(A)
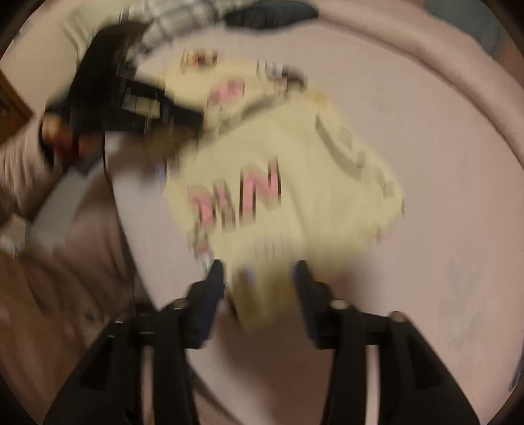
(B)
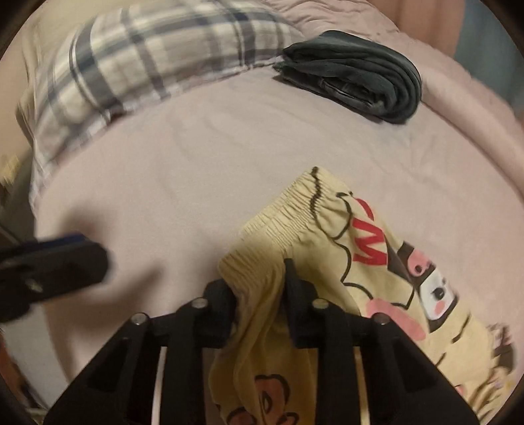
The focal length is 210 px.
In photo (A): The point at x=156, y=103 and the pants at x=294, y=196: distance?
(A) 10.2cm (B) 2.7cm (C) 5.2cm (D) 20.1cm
D

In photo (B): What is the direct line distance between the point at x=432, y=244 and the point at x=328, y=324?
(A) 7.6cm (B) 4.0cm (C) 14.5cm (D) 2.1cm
C

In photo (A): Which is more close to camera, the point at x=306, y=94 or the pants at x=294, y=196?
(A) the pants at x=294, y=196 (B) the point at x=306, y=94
A

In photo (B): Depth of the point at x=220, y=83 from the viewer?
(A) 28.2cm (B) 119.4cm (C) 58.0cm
A

